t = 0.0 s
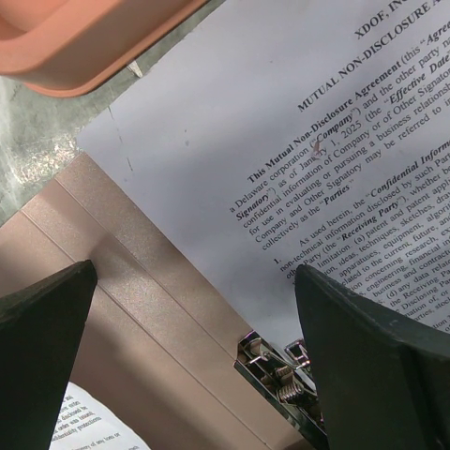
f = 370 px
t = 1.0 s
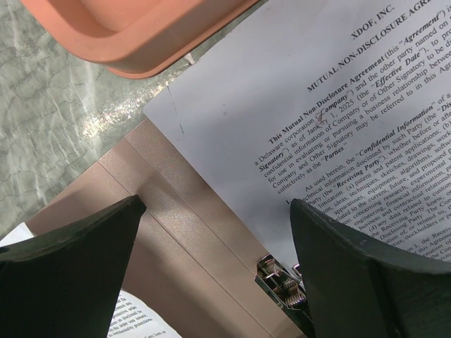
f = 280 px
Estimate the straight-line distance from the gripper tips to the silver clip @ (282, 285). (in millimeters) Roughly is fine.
Close to 67 millimeters.
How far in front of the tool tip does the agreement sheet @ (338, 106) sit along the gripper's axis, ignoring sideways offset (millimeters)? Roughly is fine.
Looks like 29 millimeters.
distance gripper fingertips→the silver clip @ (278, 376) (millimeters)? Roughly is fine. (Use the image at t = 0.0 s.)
Looks like 63 millimeters.
